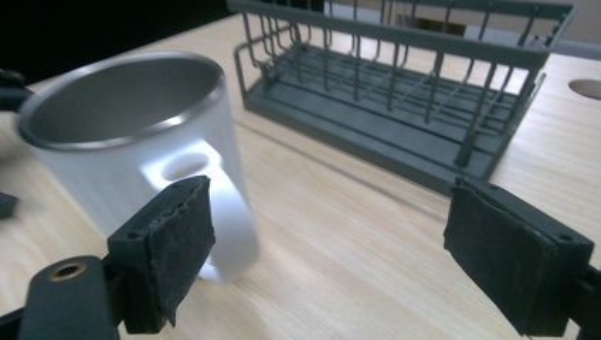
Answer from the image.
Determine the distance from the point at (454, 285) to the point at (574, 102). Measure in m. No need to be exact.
0.26 m
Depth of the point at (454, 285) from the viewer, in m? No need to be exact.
0.17 m
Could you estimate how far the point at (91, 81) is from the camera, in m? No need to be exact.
0.16 m
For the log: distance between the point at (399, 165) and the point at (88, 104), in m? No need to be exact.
0.20 m
